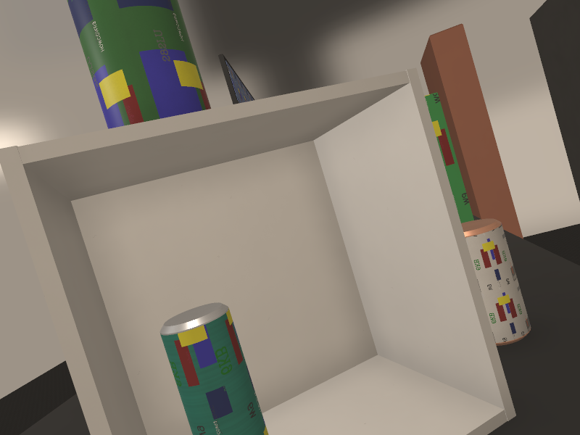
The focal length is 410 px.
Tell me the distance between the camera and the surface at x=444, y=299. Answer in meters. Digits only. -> 0.326
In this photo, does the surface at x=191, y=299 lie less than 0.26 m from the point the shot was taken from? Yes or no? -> no
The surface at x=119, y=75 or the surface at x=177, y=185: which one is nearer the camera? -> surface at x=119, y=75
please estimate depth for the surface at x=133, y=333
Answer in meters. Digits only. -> 0.368
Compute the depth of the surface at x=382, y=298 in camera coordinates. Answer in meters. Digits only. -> 0.412
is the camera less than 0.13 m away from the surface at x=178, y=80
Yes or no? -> no
